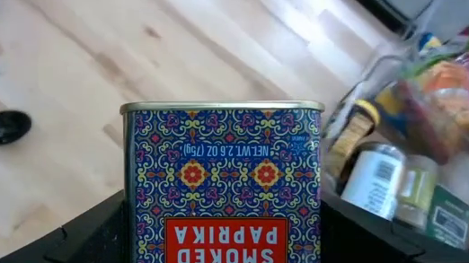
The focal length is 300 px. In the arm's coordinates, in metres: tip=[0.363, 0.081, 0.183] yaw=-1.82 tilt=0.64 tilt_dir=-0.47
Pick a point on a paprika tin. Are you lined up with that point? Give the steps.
Paprika tin: at (222, 210)
Going straight down, the gripper lands at: (223, 205)
Error right in the image ≈ -0.005 m
Error up in the image ≈ -0.003 m
Image right, in the arm's axes = (cos(yaw), sin(yaw)) = (cos(-1.82), sin(-1.82)) = (-0.247, -0.969)
Image up, in the arm's axes = (-sin(yaw), cos(yaw)) = (0.969, -0.247)
Move = error right × image right + error up × image up = -0.005 × (-0.247, -0.969) + (-0.003) × (0.969, -0.247) = (-0.002, 0.006) m
Goal = tip + move = (0.363, 0.081) + (-0.002, 0.006) = (0.361, 0.087) m
Length of the move = √((-0.002)² + 0.006²) = 0.006 m
Lined up (within 0.02 m)? 0.006 < 0.02, so yes
